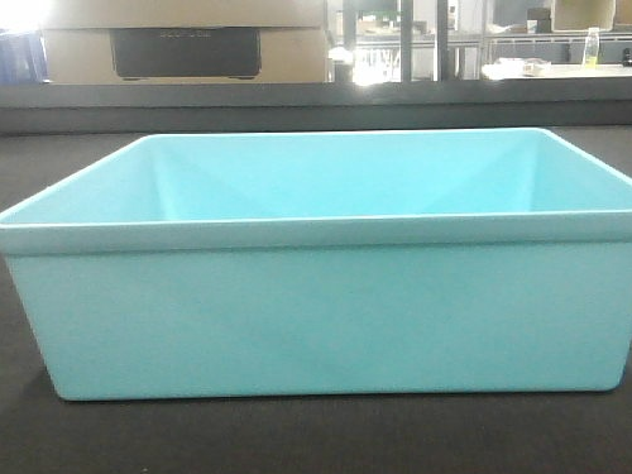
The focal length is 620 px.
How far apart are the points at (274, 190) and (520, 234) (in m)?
0.278
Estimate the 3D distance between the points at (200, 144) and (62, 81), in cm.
74.1
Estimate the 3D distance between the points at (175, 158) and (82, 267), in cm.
23.4
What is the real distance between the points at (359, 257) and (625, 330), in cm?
13.7
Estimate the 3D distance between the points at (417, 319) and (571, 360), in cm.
8.3
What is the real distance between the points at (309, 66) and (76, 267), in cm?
86.8
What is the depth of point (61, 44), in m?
1.074
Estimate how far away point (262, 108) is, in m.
1.071
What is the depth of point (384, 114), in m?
1.071
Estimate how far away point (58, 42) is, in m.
1.072
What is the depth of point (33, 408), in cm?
33.2
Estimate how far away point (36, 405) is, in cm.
33.4
